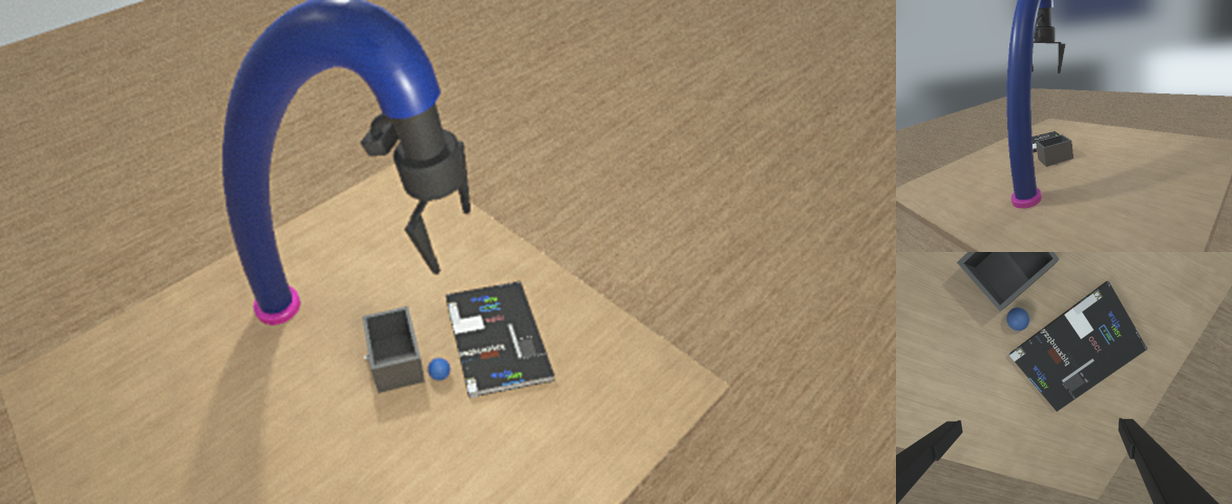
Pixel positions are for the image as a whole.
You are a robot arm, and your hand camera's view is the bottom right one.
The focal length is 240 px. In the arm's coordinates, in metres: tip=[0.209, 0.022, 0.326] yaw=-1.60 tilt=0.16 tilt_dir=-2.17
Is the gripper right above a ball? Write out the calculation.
Ball: at (1017, 319)
Spot straight below the gripper: (1036, 336)
Error right in the image ~ -0.028 m
Error up in the image ~ 0.034 m
Image right, in the arm's axes = (cos(yaw), sin(yaw)) = (cos(-1.60), sin(-1.60)) = (-0.029, -1.000)
Image up, in the arm's axes = (-sin(yaw), cos(yaw)) = (1.000, -0.029)
Move = error right * image right + error up * image up = -0.028 * (-0.029, -1.000) + 0.034 * (1.000, -0.029) = (0.035, 0.027) m
Goal = tip + move = (0.209, 0.022) + (0.035, 0.027) = (0.244, 0.049) m
Distance to move = sqrt(0.035**2 + 0.027**2) = 0.044 m
Lined up (within 0.02 m)? 0.044 >= 0.02, so no
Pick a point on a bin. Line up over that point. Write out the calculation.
Bin: at (1006, 272)
Spot straight below the gripper: (1036, 336)
Error right in the image ~ -0.043 m
Error up in the image ~ 0.109 m
Image right, in the arm's axes = (cos(yaw), sin(yaw)) = (cos(-1.60), sin(-1.60)) = (-0.029, -1.000)
Image up, in the arm's axes = (-sin(yaw), cos(yaw)) = (1.000, -0.029)
Move = error right * image right + error up * image up = -0.043 * (-0.029, -1.000) + 0.109 * (1.000, -0.029) = (0.110, 0.040) m
Goal = tip + move = (0.209, 0.022) + (0.110, 0.040) = (0.319, 0.062) m
Distance to move = sqrt(0.110**2 + 0.040**2) = 0.117 m
Lined up already (within 0.02 m)? 0.117 >= 0.02, so no
